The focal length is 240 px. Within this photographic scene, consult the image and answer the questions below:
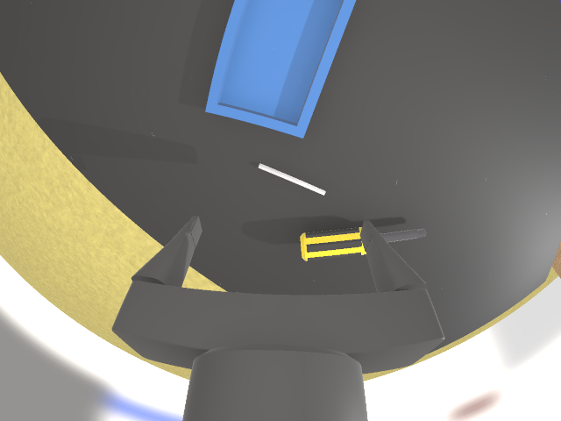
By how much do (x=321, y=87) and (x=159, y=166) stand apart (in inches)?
5.73

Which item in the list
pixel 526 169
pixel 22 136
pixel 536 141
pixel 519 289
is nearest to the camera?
pixel 536 141

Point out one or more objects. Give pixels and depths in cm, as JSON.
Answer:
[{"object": "screwdriver", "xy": [344, 242], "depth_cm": 20.0}, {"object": "tray", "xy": [276, 60], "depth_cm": 13.6}]

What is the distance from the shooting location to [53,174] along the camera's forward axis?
1044 millimetres

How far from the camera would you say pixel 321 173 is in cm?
18.8

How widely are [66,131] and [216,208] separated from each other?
180 mm

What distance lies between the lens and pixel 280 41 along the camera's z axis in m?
0.128

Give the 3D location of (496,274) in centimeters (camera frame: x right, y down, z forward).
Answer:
(37.4, 11.0, 28.1)

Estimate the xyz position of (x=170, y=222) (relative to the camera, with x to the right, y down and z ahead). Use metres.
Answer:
(-0.110, 0.012, 0.221)

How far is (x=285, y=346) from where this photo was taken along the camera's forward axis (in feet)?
0.202

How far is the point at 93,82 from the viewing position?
0.136 meters

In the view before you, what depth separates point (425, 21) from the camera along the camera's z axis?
0.361ft

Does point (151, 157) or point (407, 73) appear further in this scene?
point (151, 157)

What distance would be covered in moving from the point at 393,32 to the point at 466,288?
1.264ft

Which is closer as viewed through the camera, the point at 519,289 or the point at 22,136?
the point at 519,289

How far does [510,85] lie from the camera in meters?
0.123

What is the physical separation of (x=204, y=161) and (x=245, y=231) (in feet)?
0.258

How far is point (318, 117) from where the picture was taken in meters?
0.161
